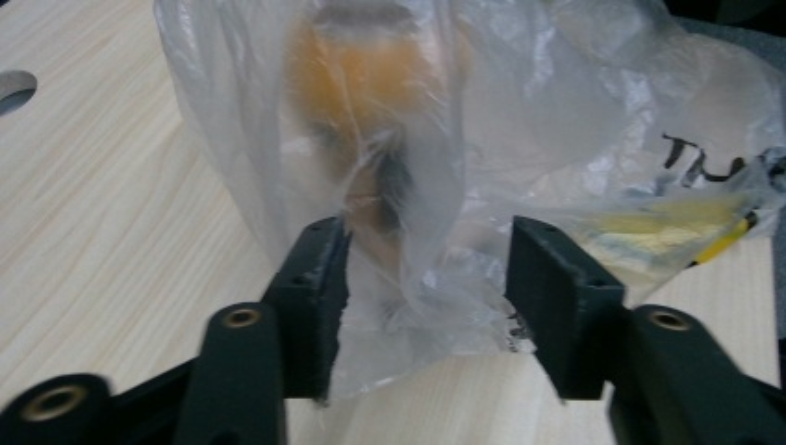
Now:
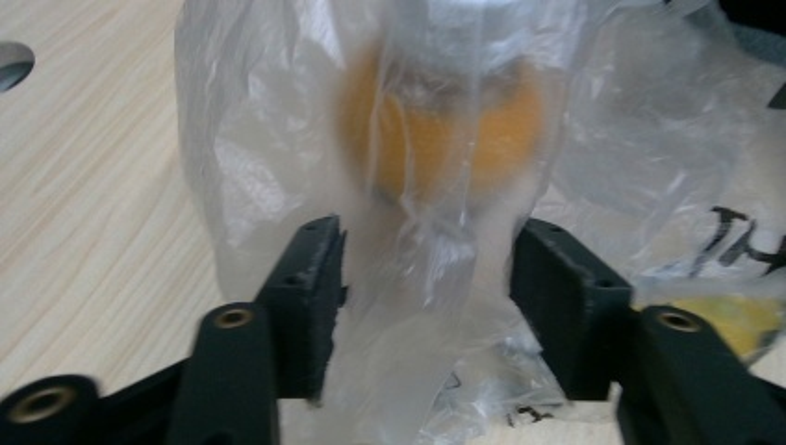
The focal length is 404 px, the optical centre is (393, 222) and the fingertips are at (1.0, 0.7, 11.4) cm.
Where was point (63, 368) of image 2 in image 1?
[60, 352]
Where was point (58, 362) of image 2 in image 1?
[55, 347]
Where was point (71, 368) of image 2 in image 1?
[67, 352]
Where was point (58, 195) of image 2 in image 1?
[56, 200]
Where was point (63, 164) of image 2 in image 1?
[62, 172]
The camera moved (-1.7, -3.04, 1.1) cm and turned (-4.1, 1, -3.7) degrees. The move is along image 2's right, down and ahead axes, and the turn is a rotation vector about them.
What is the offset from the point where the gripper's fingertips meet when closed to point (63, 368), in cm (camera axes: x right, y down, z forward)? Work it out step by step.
Match in image 1: (60, 352)
Lens distortion: small
Corrected for the turn = (60, 352) rotated by (4.1, -1, 3.7) degrees = (47, 301)
Parallax in y = 301 - 368 = -67 px
Pixels from centre = 301 - 222 = 79 px
Depth = (focal length · move down - pixels from centre · move ahead) / parallax = (404 · (-3.04) - 79 · 1.1) / (-67) = (-1228.16 - 86.9) / (-67) = -1315.06 / (-67) = 19.6 cm
Right of the camera ≈ -16.2 cm
Down from the camera ≈ 7.2 cm
From the fingertips = (right, down, depth) - fingertips = (-16.2, 7.2, 19.6) - (1.0, 0.7, 11.4) = (-17.2, 6.5, 8.2) cm
Between the fingers? no
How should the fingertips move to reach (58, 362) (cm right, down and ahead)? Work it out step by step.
Match in image 1: (55, 347)
Lens distortion: small
Corrected for the turn = (55, 347) rotated by (4.1, -1, 3.7) degrees = (42, 296)
Parallax in y = 296 - 362 = -66 px
Pixels from centre = 296 - 222 = 74 px
Depth = (focal length · move down - pixels from centre · move ahead) / parallax = (404 · (-3.04) - 74 · 1.1) / (-66) = (-1228.16 - 81.4) / (-66) = -1309.56 / (-66) = 19.8 cm
Right of the camera ≈ -16.6 cm
Down from the camera ≈ 6.9 cm
From the fingertips = (right, down, depth) - fingertips = (-16.6, 6.9, 19.8) - (1.0, 0.7, 11.4) = (-17.6, 6.2, 8.4) cm
Between the fingers? no
